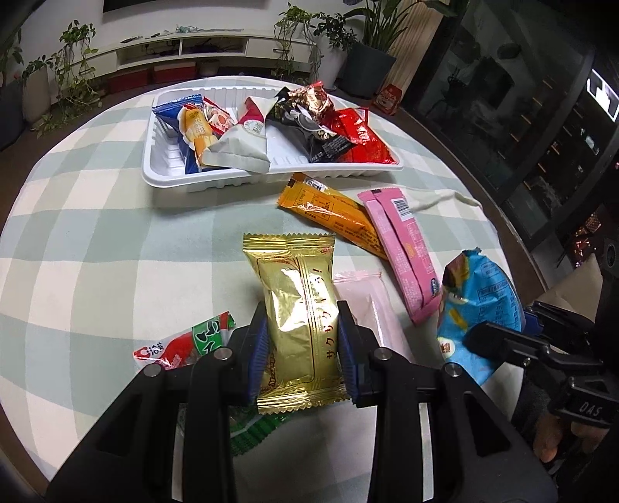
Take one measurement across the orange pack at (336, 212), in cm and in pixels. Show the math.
Actual size ≈ 8.5 cm
Edge pixels: (286, 187), (377, 233)
Size in the image = √((377 − 286)² + (233 − 187)²) = 102 px
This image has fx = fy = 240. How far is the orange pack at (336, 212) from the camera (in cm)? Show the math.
Distance from the camera = focal length × actual size / size in the image = 240 × 8.5 / 102 = 20.0 cm
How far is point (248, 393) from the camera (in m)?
0.064
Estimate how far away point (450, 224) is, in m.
0.256
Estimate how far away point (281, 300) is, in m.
0.104
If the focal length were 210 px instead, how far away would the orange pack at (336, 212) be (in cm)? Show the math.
Distance from the camera = focal length × actual size / size in the image = 210 × 8.5 / 102 = 17.5 cm
